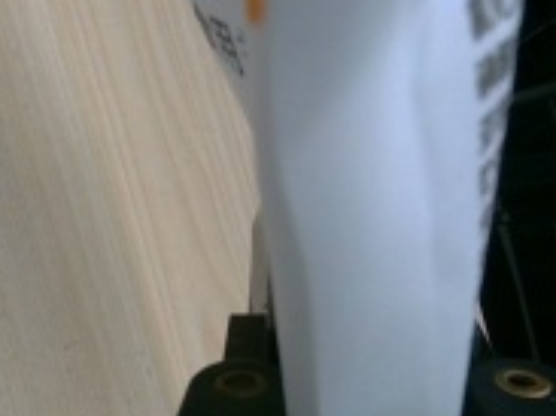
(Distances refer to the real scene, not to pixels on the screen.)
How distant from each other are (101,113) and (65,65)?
0.02 meters

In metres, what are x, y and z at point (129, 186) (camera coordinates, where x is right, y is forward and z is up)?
(-0.051, 0.229, 0.007)

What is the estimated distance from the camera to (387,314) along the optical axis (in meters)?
0.06

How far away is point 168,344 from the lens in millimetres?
227

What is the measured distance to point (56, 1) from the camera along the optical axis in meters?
0.22

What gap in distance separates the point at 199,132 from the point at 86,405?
12.1 centimetres

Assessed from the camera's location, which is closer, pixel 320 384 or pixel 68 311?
pixel 320 384

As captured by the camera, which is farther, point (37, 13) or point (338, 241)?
point (37, 13)

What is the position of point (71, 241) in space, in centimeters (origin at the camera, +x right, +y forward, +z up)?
(-6.3, 20.3, -1.0)

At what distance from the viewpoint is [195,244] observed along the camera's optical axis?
0.25 meters

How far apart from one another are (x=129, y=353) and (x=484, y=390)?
0.515 ft

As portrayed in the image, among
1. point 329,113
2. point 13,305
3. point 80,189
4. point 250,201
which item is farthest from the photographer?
point 250,201

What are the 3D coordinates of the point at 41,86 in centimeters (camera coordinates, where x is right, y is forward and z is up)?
(-7.4, 20.8, 3.8)

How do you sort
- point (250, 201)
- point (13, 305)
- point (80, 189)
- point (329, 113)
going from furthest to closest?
point (250, 201)
point (80, 189)
point (13, 305)
point (329, 113)

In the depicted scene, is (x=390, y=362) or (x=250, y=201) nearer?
(x=390, y=362)

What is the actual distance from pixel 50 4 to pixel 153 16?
0.05 metres

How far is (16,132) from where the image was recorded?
0.20 metres

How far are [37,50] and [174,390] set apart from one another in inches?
4.70

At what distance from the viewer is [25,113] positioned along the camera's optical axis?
0.656 ft

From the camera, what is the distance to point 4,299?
0.18 metres

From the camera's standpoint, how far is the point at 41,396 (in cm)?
18.1

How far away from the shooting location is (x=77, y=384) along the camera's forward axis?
191mm

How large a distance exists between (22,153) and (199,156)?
8.3 cm
